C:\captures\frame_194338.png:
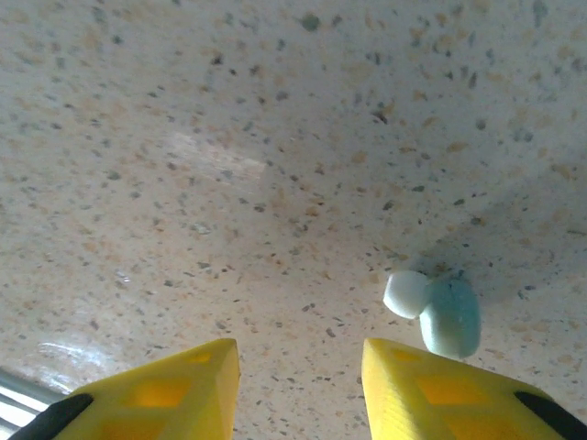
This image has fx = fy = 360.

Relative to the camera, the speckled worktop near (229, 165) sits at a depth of 9.5 cm.
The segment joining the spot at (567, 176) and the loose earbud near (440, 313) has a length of 4.4 cm.
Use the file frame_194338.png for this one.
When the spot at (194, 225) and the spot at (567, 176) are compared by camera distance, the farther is the spot at (194, 225).
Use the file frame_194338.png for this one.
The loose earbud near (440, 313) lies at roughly 9.5 cm from the camera.
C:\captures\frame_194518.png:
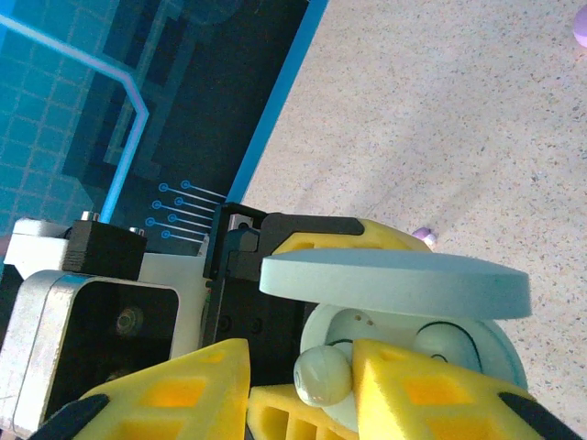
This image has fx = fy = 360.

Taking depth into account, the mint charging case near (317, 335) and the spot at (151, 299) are 5.2 cm apart.
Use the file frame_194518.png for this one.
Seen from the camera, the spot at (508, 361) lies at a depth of 7.9 cm.
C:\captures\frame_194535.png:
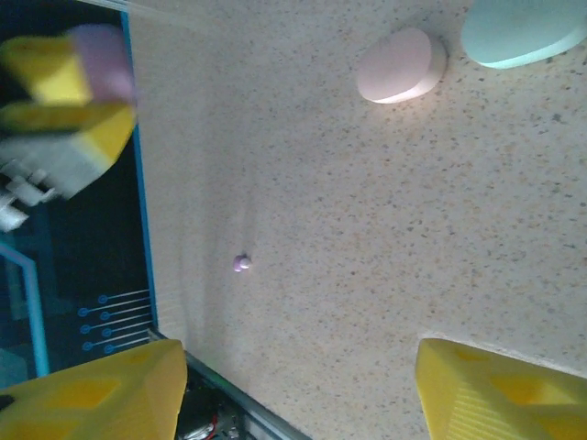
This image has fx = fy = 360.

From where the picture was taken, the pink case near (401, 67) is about 22.8 cm away.
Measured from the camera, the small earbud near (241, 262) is 43.8 cm away.
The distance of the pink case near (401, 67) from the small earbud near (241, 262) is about 28.9 cm.
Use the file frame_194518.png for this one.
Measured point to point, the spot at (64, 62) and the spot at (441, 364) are 65.2 cm apart.
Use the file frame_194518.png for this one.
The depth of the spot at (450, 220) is 39.9 cm.
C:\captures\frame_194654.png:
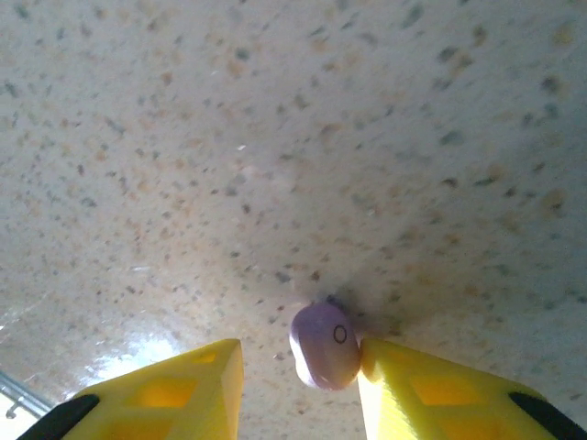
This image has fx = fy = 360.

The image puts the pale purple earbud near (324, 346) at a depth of 8.5 cm.
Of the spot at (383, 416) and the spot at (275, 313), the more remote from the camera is the spot at (275, 313).
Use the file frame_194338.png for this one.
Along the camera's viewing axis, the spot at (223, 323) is 12.4 cm out.
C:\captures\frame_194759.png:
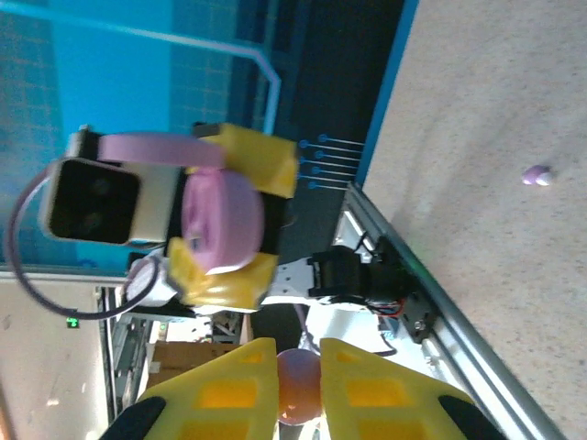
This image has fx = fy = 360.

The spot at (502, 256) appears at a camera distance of 38.7 cm.
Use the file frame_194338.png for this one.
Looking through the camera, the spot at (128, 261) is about 12.2 cm away.
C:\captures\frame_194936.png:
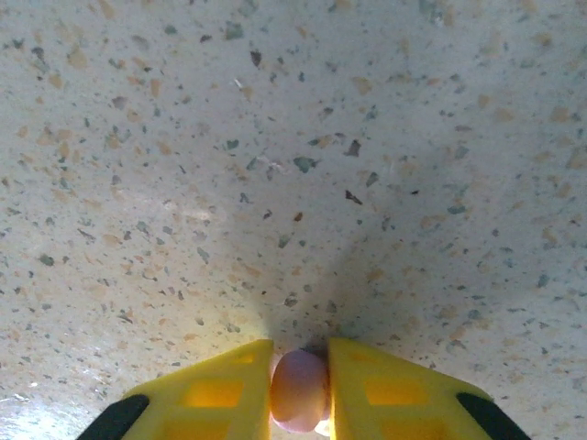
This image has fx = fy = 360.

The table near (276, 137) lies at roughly 6.9 cm from the camera.
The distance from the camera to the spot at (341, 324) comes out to 8.8 cm.
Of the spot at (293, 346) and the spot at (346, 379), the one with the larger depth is the spot at (293, 346).
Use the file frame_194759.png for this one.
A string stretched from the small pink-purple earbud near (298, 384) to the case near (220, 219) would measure 6.0 cm.
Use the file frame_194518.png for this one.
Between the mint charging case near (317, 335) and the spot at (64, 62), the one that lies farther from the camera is the spot at (64, 62).
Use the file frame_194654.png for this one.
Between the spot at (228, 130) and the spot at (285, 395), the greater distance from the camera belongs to the spot at (285, 395).
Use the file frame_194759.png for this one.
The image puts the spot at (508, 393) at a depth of 36.3 cm.
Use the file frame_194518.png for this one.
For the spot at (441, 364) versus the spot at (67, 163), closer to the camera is the spot at (441, 364).
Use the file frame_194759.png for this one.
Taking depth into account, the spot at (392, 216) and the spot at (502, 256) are 25.1 cm apart.
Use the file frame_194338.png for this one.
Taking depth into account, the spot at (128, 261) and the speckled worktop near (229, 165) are 5.5 cm apart.
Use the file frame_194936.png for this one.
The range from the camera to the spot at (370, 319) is 8.7 cm.
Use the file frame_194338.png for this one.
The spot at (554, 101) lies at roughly 7.0 cm from the camera.
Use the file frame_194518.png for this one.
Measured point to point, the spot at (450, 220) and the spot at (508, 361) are 34.5 cm apart.
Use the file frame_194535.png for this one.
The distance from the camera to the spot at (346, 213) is 31.1 cm.
